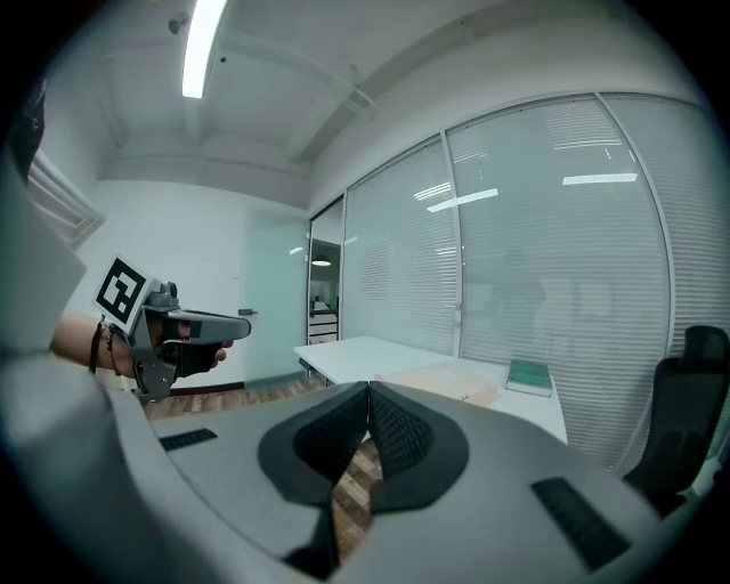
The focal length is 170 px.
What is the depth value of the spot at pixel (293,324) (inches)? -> Approximately 89.6 inches.
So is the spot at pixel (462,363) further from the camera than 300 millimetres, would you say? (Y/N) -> Y
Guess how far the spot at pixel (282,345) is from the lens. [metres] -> It's about 2.149 metres away.
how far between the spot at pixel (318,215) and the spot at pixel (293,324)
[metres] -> That's roughly 1.604 metres.
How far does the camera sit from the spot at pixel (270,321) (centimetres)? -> Looks like 207.7 centimetres.
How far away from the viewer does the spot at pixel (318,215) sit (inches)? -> I'd estimate 91.4 inches.
